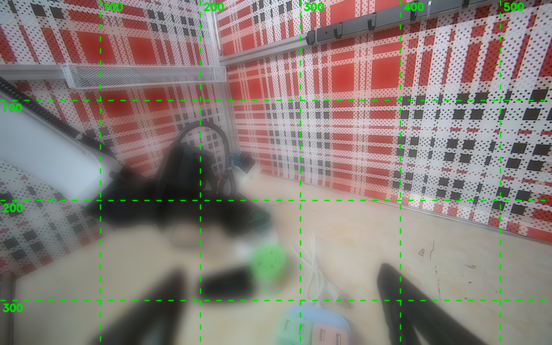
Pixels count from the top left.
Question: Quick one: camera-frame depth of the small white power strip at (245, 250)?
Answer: Somewhere near 41.5 cm.

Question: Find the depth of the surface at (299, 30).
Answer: Looks like 60.6 cm.

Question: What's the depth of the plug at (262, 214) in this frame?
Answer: Roughly 42.0 cm from the viewpoint.

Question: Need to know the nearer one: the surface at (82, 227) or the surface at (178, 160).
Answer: Pretty sure it's the surface at (178, 160).

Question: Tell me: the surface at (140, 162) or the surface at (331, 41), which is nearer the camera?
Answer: I'd say the surface at (331, 41).

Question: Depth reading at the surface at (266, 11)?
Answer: 64.7 cm or so.

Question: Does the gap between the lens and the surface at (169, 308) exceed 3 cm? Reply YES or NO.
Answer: YES

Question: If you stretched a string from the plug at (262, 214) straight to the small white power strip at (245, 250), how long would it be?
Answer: They're about 8.0 cm apart.

